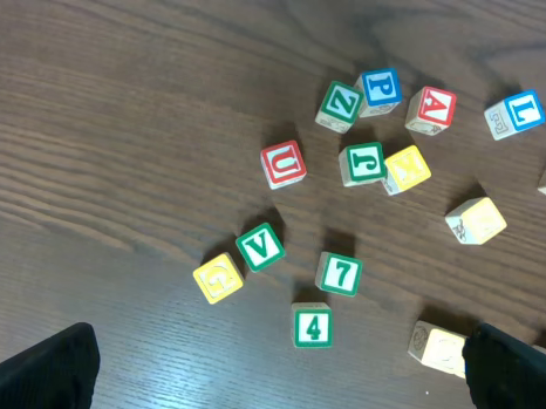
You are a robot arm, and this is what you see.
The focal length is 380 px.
Suppose the wooden block near <516, 115> gets flicked horizontally so it crosses the whole picture before leaving. Does it go right or left?
Left
Which direction would be a mistaken instruction for sliding from the yellow block near <219, 279> over to the wooden block near <516, 115> in this image, right or left?
Left
